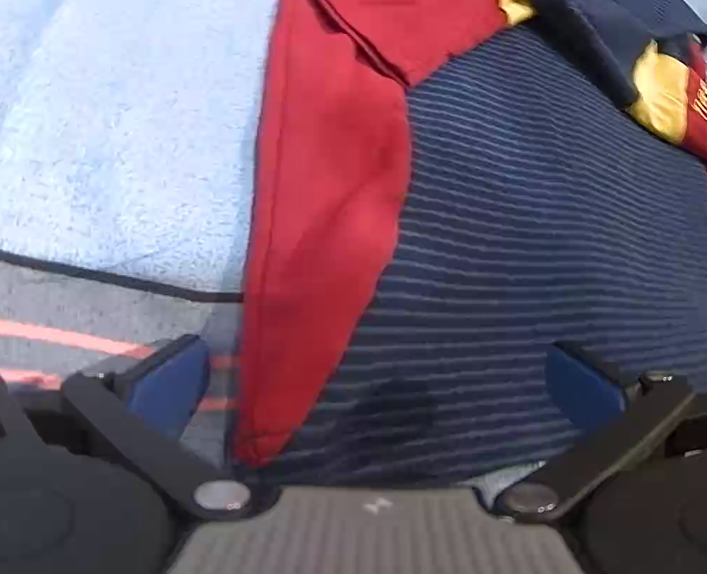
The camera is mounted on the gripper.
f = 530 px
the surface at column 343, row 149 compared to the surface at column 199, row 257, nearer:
the surface at column 199, row 257
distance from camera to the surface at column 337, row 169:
181 millimeters
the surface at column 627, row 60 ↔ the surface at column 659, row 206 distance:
121 millimeters
